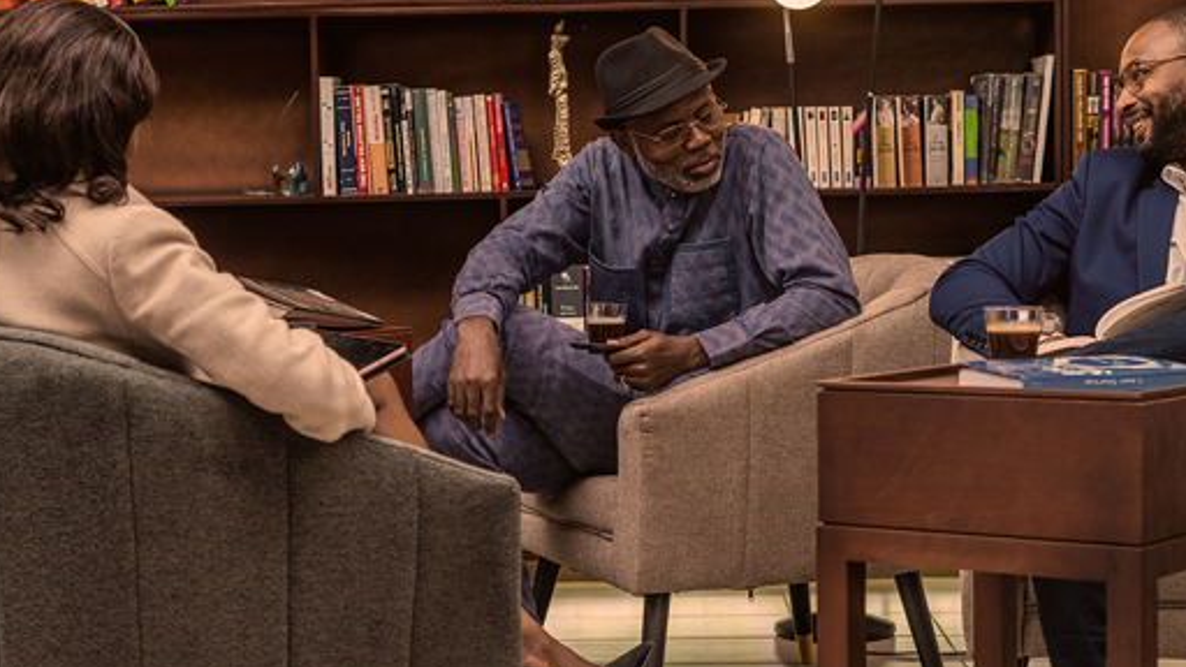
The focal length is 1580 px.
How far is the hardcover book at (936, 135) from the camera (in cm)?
402.3
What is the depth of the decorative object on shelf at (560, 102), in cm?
404.3
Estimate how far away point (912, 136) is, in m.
4.027
